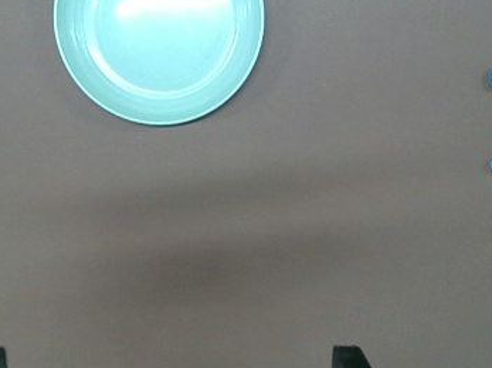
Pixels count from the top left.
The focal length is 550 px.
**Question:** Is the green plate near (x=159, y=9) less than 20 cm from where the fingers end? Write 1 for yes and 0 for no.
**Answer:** 0

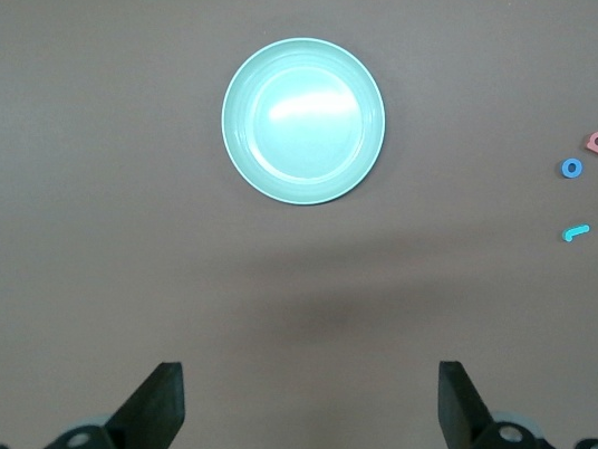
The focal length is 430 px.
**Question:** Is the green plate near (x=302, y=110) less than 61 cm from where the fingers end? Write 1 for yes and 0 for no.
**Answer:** 1

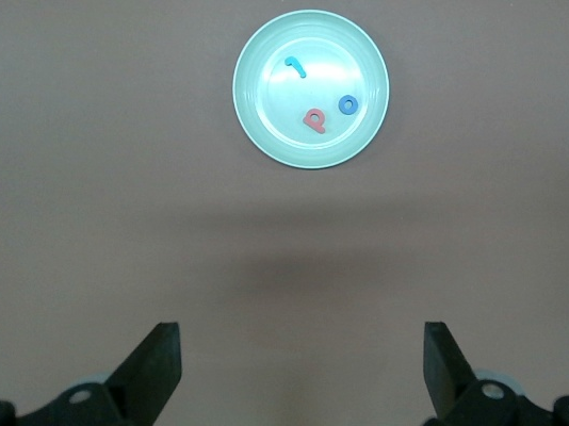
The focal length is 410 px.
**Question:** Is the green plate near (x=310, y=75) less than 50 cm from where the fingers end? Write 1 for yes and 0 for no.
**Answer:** 1

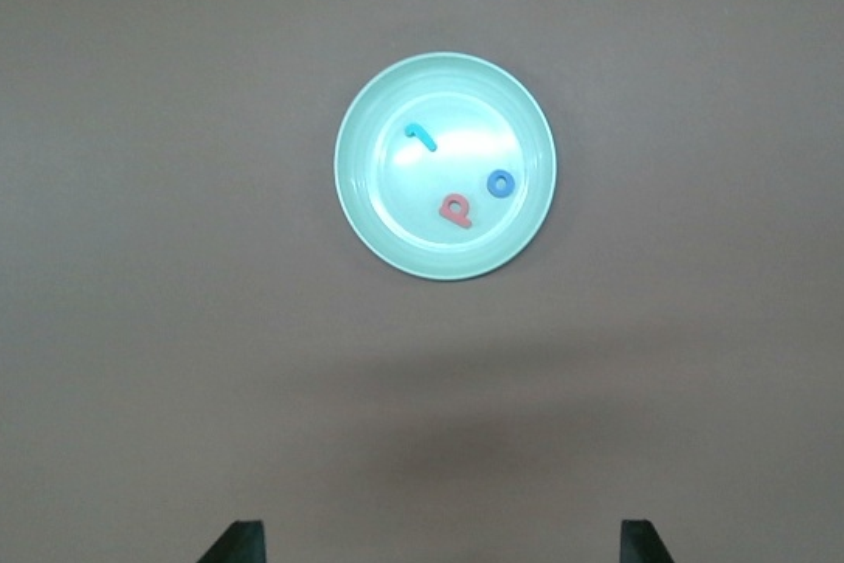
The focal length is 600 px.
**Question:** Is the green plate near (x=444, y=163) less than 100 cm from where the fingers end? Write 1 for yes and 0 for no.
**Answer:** 1

